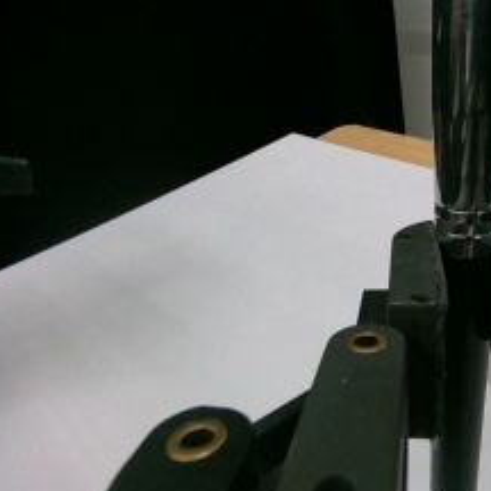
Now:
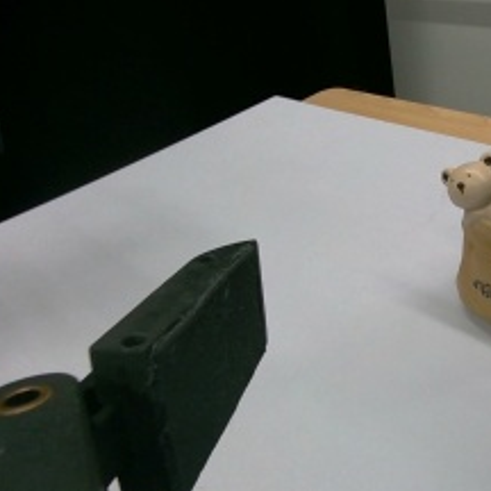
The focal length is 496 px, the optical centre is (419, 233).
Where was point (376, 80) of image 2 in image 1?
[387, 117]
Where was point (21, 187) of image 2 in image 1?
[32, 216]
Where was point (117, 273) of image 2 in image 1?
[137, 318]
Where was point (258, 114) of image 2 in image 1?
[275, 152]
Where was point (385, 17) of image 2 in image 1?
[393, 50]
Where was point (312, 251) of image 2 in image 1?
[336, 297]
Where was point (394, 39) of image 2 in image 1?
[402, 71]
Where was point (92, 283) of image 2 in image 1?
[112, 327]
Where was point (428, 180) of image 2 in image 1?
hidden
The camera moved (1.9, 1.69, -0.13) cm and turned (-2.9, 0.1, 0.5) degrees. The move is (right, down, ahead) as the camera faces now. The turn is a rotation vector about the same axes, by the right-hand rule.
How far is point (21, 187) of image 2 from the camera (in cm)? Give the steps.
Same point in image 1: (32, 216)
Lens distortion: too large to triangulate
Estimated depth ≈ 103.6 cm
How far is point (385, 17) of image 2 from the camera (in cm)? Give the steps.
Same point in image 1: (393, 50)
Lens distortion: small
Corrected for the turn = (393, 50) rotated by (2.9, -0.1, -0.5) degrees = (390, 21)
Disparity in x = 390 − 385 = 5 px, too small to triangulate
Estimated depth ≈ 168.3 cm
